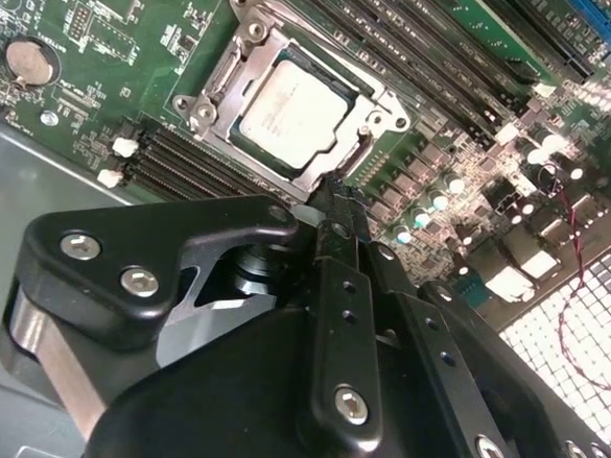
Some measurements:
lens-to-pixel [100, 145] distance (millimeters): 217
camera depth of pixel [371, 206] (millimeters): 228
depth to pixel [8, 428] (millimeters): 123
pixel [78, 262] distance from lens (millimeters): 68
